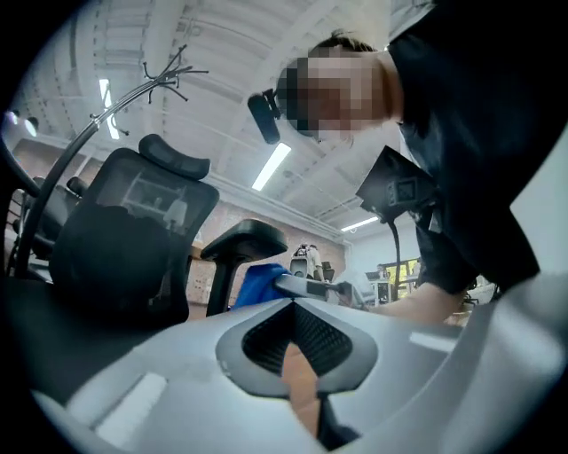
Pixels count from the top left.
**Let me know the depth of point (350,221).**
3.91 m

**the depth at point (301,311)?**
0.09 m

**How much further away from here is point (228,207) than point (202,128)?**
1.10 m

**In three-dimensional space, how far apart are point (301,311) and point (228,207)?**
3.20 m

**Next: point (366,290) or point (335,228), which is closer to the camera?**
point (366,290)

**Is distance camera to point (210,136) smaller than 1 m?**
no

